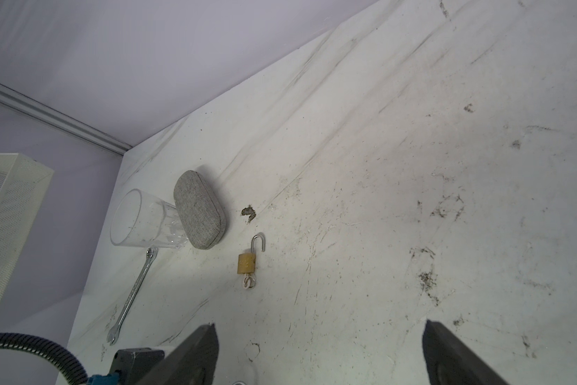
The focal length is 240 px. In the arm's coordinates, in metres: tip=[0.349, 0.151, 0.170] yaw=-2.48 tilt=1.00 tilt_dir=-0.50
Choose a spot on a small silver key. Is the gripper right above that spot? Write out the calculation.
Small silver key: pixel (249, 282)
Going straight down, the gripper lands at: (402, 320)
Offset right in the image ≈ -0.189 m
Offset up in the image ≈ 0.042 m
Image right, in the arm's axes = (cos(yaw), sin(yaw)) = (cos(-2.48), sin(-2.48)) = (-0.789, -0.614)
Image up, in the arm's axes = (-sin(yaw), cos(yaw)) = (0.614, -0.789)
Move = offset right * image right + offset up * image up = -0.189 * (-0.789, -0.614) + 0.042 * (0.614, -0.789) = (0.175, 0.083) m
Target = tip + move = (0.349, 0.151) + (0.175, 0.083) = (0.524, 0.234) m
Length of the move = sqrt(0.175^2 + 0.083^2) = 0.194 m
Lined up (within 0.02 m)? 0.194 >= 0.02, so no
